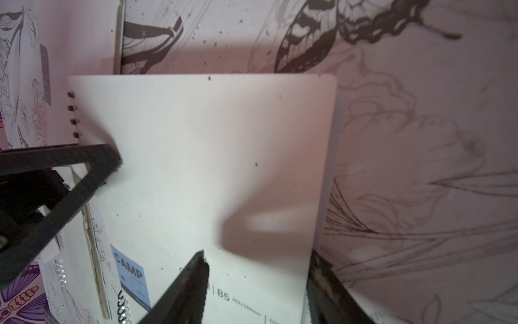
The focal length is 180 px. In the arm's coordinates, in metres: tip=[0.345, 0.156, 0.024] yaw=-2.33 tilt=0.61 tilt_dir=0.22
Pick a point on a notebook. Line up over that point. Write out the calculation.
Notebook: pixel (224, 134)
Going straight down, the gripper lands at: (262, 255)
Gap right in the picture ≈ -0.016 m
Gap up in the picture ≈ 0.062 m
Picture right, in the arm's axes = (cos(yaw), sin(yaw)) = (cos(-2.33), sin(-2.33)) = (-0.688, -0.725)
Picture up, in the arm's axes = (-sin(yaw), cos(yaw)) = (0.725, -0.688)
Move = gap right · picture right + gap up · picture up = -0.016 · (-0.688, -0.725) + 0.062 · (0.725, -0.688) = (0.056, -0.031) m
New position = tip + move = (0.345, 0.156) + (0.056, -0.031) = (0.401, 0.125) m
Length of the move = √(0.056² + (-0.031)²) = 0.064 m
Lined up before moving (within 0.02 m)? 0.064 ≥ 0.02, so no
